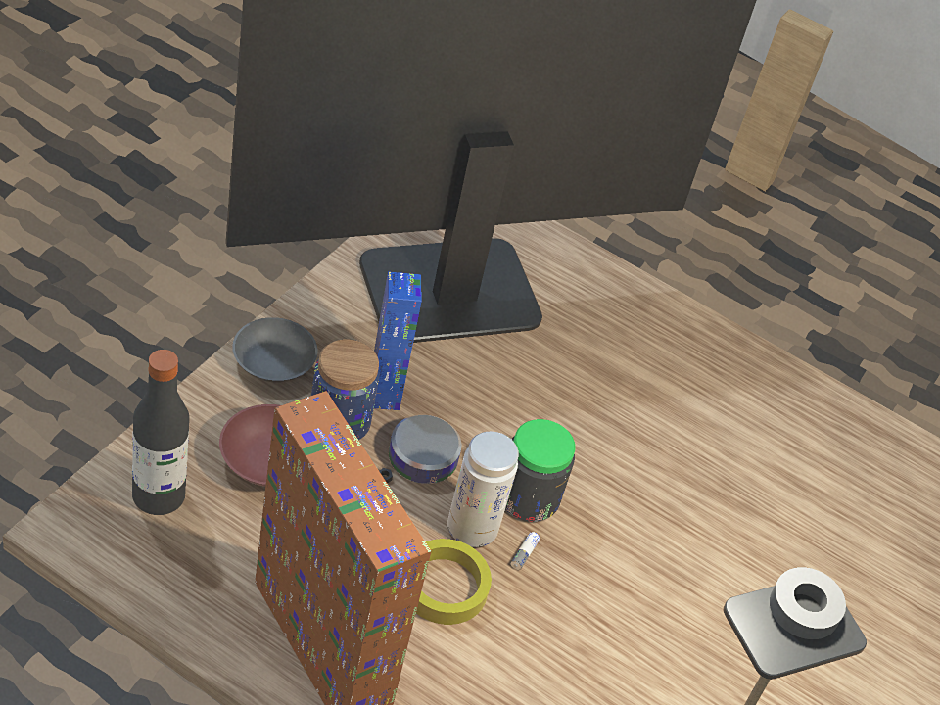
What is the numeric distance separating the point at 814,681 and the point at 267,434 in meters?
0.696

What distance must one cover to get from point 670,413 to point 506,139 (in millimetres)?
416

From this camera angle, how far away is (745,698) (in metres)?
1.782

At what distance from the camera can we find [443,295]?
2.092 meters

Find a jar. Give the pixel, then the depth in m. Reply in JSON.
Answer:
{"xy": [349, 381], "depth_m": 1.849}

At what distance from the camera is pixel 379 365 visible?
1.919 meters

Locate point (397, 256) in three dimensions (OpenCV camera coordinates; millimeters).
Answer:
(-98, -130, 2152)

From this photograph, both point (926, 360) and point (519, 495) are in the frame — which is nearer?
point (519, 495)

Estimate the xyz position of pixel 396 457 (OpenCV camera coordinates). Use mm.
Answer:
(-88, 125, 1900)

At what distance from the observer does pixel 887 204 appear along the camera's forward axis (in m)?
3.802

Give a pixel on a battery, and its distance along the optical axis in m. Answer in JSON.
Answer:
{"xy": [525, 550], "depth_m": 1.852}

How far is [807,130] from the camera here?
3.945 meters

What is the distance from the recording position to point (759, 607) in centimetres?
148.7

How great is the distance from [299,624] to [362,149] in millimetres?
569

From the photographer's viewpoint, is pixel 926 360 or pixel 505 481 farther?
pixel 926 360

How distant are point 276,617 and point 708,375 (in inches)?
27.13

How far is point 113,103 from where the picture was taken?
359.3cm

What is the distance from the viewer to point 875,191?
3827 millimetres

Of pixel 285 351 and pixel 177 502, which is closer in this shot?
pixel 177 502
